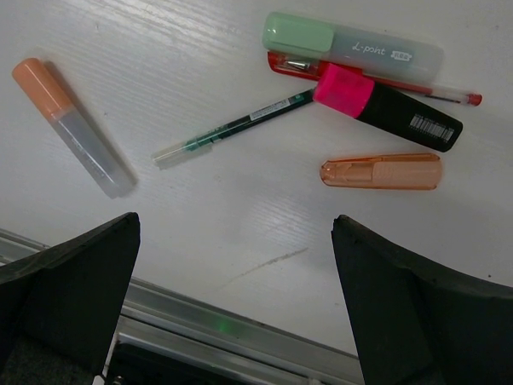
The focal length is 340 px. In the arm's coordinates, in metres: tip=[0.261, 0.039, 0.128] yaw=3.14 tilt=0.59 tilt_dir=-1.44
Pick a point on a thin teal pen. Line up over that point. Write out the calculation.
Thin teal pen: pixel (198, 146)
Spot straight below the gripper: (254, 161)
Gap right in the image ~ -0.042 m
Gap up in the image ~ 0.012 m
Image right, in the arm's axes = (cos(yaw), sin(yaw)) = (cos(3.14), sin(3.14)) = (-1.000, 0.002)
Image up, in the arm's axes = (-sin(yaw), cos(yaw)) = (-0.002, -1.000)
Move = gap right * image right + gap up * image up = -0.042 * (-1.000, 0.002) + 0.012 * (-0.002, -1.000) = (0.042, -0.012) m
Goal = tip + move = (0.261, 0.039) + (0.042, -0.012) = (0.303, 0.027) m
Distance to move = sqrt(0.042**2 + (-0.012)**2) = 0.044 m
Lined up before moving (within 0.02 m)? 0.044 >= 0.02, so no
